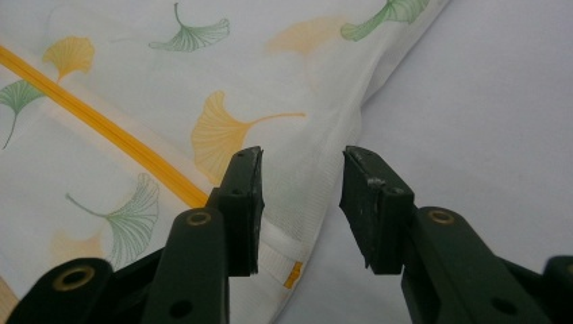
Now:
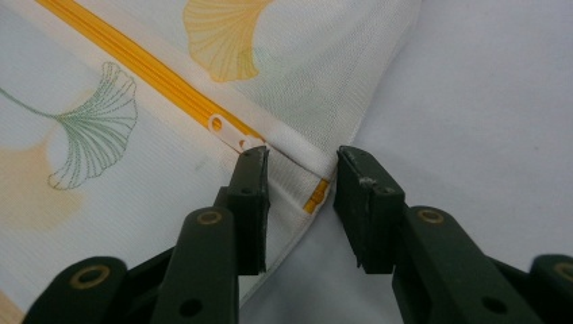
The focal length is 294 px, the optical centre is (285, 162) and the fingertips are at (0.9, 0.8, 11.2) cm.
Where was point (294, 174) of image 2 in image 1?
[275, 260]
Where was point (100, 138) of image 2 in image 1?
[135, 231]
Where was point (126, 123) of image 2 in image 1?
[151, 219]
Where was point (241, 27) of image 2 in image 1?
[232, 143]
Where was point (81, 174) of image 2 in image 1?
[122, 260]
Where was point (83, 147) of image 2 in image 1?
[123, 239]
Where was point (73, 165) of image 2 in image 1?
[117, 253]
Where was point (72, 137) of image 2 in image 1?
[116, 231]
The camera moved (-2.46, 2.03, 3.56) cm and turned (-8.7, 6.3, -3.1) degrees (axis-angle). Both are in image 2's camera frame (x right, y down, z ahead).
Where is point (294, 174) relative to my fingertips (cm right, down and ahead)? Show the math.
In image 1: (275, 260)
Lens distortion: small
Without the rotation = (275, 260) rotated by (8.7, -6.3, 3.1) degrees = (239, 212)
Disparity in x = 239 − 294 = -55 px
Pixels from centre = 239 − 285 = -46 px
Depth = (focal length × move right − pixels from centre × move ahead) / disparity = (294 × (-2.46) − (-46) × 3.56) / (-55) = (-723.24 − (-163.76)) / (-55) = -559.48 / (-55) = 10.2 cm
Right of the camera = (x − centre x) × depth / focal length = (294 − 285) × 10.2 / 294 = 0.3 cm
Down from the camera = (y − centre y) × depth / focal length = (174 − 162) × 10.2 / 294 = 0.4 cm
From the fingertips = (right, down, depth) − fingertips = (0.3, 0.4, 10.2) − (0.9, 0.8, 11.2) = (-0.6, -0.4, -1.0) cm
Between the fingers? yes
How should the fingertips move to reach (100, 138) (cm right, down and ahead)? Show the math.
In image 1: (135, 231)
Lens distortion: small
Without the rotation = (135, 231) rotated by (8.7, -6.3, 3.1) degrees = (93, 179)
Disparity in y = 179 − 138 = 41 px
Pixels from centre = 179 − 162 = 17 px
Depth = (focal length × move down − pixels from centre × move ahead) / disparity = (294 × 2.03 − 17 × 3.56) / 41 = (596.82 − 60.52) / 41 = 536.3 / 41 = 13.1 cm
Right of the camera = (x − centre x) × depth / focal length = (100 − 285) × 13.1 / 294 = -8.2 cm
Down from the camera = (y − centre y) × depth / focal length = (138 − 162) × 13.1 / 294 = -1.1 cm
From the fingertips = (right, down, depth) − fingertips = (-8.2, -1.1, 13.1) − (0.9, 0.8, 11.2) = (-9.1, -1.9, 1.9) cm
Between the fingers? no
